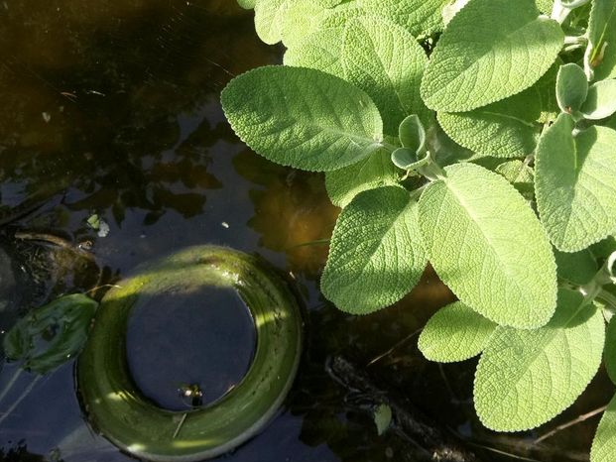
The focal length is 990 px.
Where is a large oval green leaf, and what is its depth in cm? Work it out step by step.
Location: (489, 247)
Edge pixels: (445, 172), (541, 324)
Apparent size = √((541 - 445)² + (324 - 172)²) = 180 px
Physical size ≈ 6.7 cm
Distance from the camera = focal length · physical size / apparent size = 990 · 6.7 / 180 = 36.9 cm
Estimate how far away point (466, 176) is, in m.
0.385
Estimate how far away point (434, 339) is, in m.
0.430
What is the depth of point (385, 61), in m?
0.397
